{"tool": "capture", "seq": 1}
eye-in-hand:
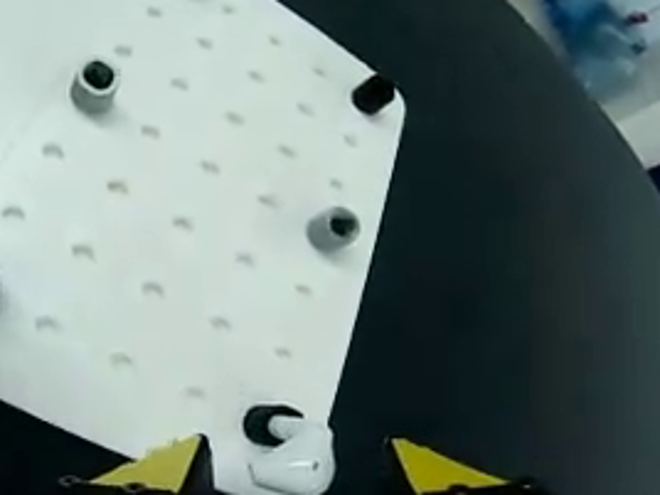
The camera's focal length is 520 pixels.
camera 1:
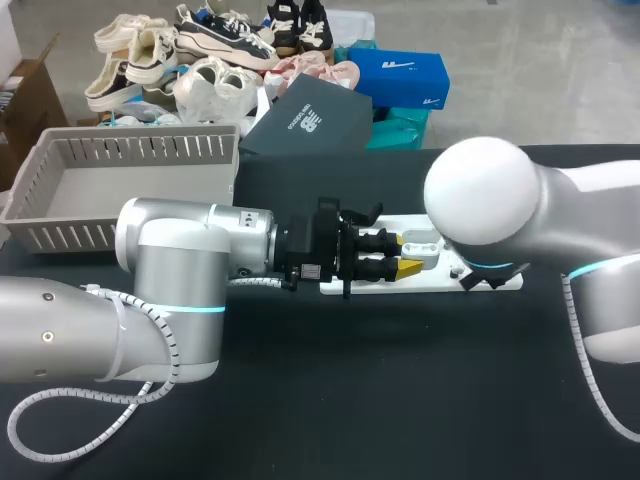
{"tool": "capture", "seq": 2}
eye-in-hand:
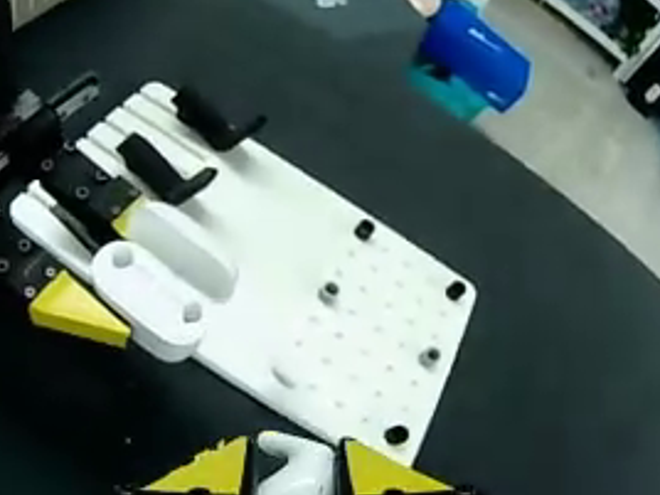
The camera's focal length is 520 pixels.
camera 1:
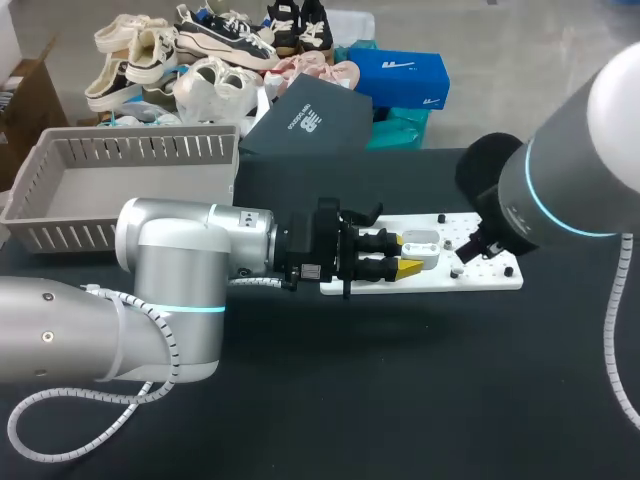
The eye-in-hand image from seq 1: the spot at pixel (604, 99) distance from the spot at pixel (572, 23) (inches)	19.5
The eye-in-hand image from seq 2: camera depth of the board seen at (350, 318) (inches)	13.2
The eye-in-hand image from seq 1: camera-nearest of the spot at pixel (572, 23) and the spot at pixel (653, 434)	spot at pixel (653, 434)
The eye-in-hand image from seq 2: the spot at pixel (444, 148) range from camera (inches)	18.6
